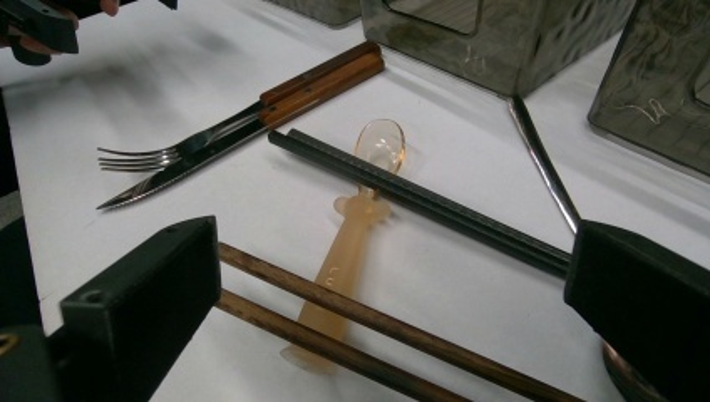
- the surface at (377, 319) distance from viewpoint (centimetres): 13
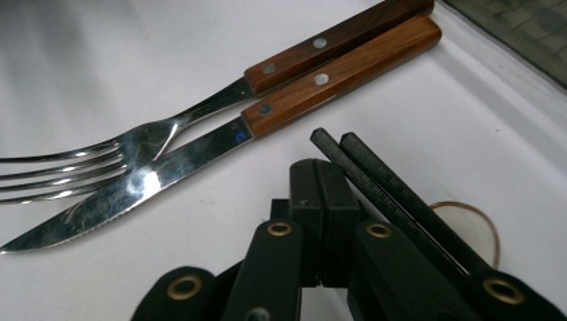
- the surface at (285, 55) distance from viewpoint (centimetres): 13
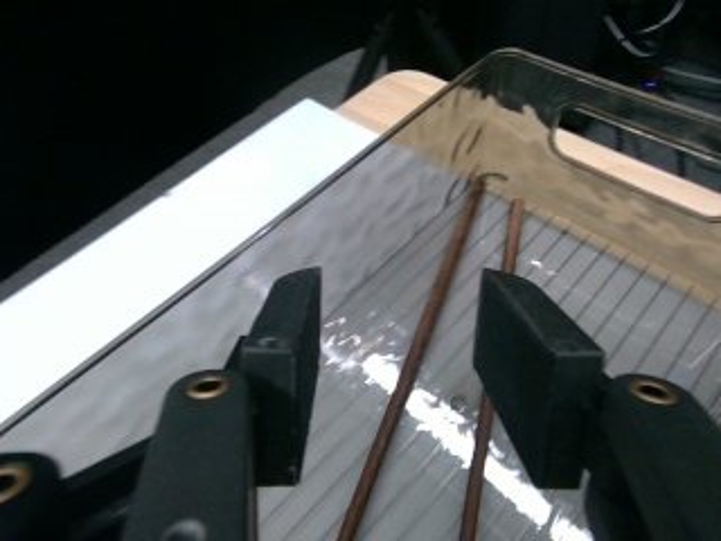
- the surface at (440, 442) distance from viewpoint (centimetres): 20
